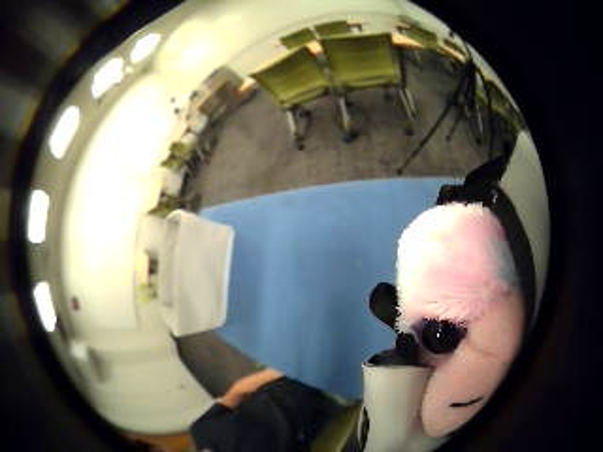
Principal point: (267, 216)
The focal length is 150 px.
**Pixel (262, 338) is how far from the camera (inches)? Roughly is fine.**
Depth: 12 inches.

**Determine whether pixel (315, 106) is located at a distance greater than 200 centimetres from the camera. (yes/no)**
No.

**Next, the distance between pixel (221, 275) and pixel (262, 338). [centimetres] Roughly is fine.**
Approximately 21 centimetres.

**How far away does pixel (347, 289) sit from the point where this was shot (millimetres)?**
Roughly 232 millimetres from the viewpoint.

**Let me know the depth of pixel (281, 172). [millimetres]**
Somewhere near 1319 millimetres.

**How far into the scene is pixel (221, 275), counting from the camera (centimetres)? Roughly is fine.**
It's 40 centimetres away.

